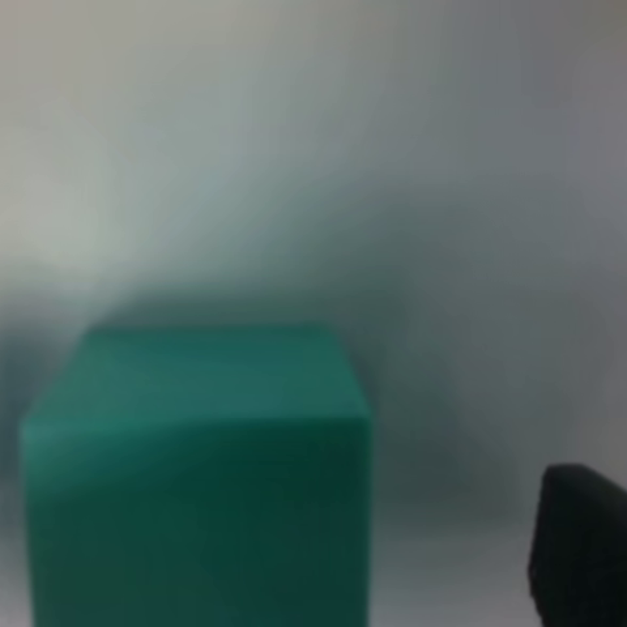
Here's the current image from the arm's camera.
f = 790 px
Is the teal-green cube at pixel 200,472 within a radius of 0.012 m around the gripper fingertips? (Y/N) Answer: N
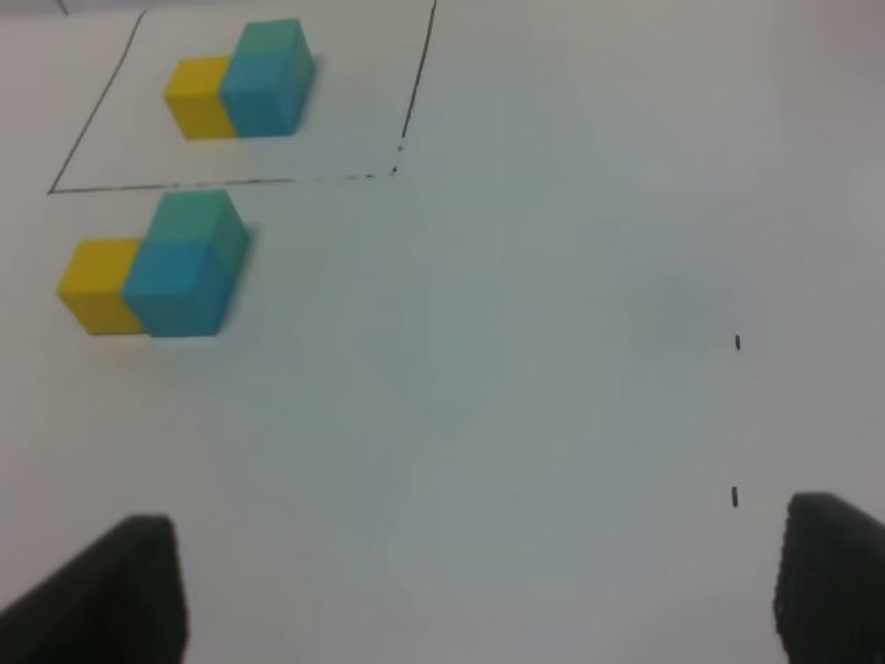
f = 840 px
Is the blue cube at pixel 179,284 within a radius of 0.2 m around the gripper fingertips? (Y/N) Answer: N
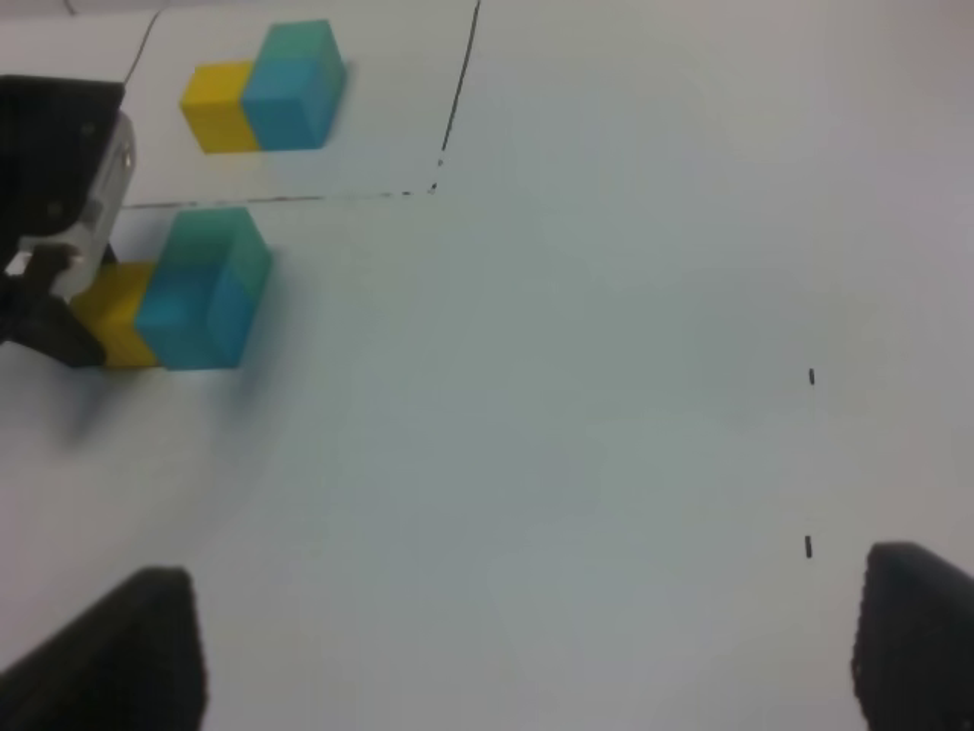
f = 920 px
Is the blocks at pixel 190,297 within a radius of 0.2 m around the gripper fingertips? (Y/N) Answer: N
